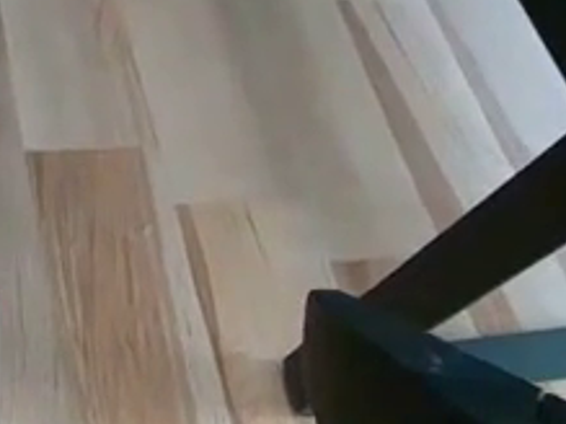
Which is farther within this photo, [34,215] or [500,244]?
[34,215]

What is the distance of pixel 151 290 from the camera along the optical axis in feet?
0.79

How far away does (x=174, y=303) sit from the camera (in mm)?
243

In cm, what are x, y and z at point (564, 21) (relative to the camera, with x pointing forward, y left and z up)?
(15.0, -4.5, 3.1)

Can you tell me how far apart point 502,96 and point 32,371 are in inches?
8.69

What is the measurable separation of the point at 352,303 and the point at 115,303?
0.468 feet

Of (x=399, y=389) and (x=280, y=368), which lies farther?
(x=280, y=368)

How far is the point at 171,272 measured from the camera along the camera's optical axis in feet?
0.81

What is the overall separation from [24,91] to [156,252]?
0.223ft

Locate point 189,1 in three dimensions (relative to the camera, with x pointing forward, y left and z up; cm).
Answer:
(30.9, 3.5, 7.9)

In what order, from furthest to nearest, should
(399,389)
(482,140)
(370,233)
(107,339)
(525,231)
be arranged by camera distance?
(482,140) → (370,233) → (107,339) → (525,231) → (399,389)

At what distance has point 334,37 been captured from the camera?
33.1 centimetres

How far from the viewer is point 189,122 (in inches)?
11.00

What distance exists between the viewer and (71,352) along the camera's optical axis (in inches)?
8.70

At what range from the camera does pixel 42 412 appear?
8.25 inches

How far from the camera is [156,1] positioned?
302mm

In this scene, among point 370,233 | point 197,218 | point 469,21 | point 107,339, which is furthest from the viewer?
point 469,21

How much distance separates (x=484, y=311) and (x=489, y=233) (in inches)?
5.00

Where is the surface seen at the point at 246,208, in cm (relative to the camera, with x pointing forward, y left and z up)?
(27.1, 1.3, 0.1)

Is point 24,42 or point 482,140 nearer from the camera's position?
point 24,42

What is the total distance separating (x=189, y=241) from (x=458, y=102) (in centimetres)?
13.6

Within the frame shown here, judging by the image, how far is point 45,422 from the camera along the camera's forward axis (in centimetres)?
20.9

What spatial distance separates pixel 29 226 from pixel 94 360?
4.4 centimetres
